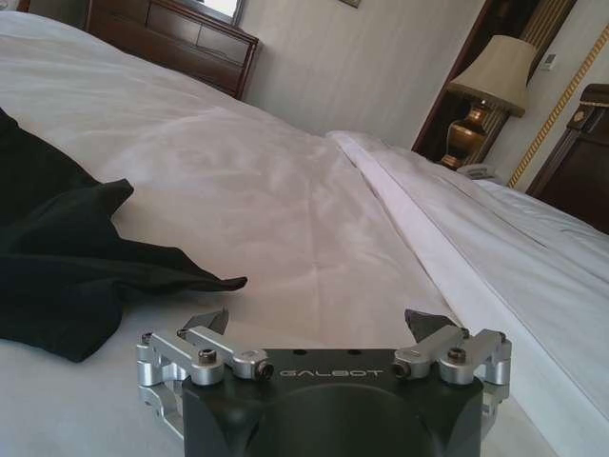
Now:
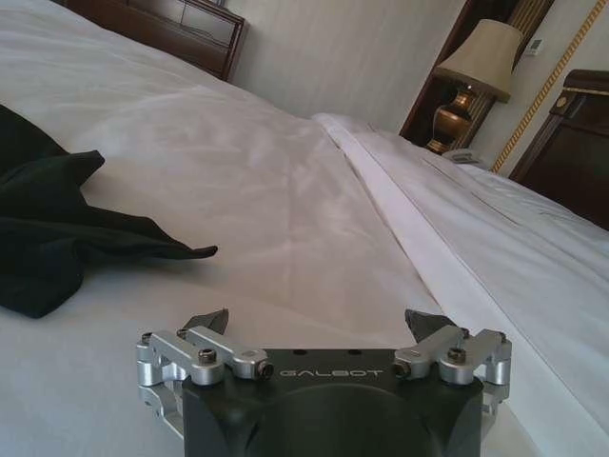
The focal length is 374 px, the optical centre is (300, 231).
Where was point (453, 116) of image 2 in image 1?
[467, 131]
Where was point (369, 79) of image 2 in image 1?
[381, 95]
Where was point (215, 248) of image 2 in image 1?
[245, 279]
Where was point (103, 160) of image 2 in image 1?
[132, 189]
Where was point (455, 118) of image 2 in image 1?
[469, 133]
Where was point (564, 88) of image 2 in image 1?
[581, 102]
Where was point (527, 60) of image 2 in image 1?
[541, 74]
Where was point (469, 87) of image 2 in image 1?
[483, 102]
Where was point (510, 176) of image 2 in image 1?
[527, 191]
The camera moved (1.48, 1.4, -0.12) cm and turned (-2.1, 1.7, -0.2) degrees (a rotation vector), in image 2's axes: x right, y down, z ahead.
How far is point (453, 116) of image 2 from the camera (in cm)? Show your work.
In image 1: (467, 131)
Lens distortion: small
Without the rotation = (467, 131) rotated by (2.1, -1.7, 0.2) degrees = (456, 118)
Shift in x = 456 - 453 = 3 px, too small to triangulate
Depth by eye ~ 203.8 cm
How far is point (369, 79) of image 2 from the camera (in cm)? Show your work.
In image 1: (381, 95)
Lens distortion: small
Without the rotation = (381, 95) rotated by (2.1, -1.7, 0.2) degrees = (371, 80)
Shift in x = 371 - 369 = 2 px, too small to triangulate
Depth by eye ~ 316.0 cm
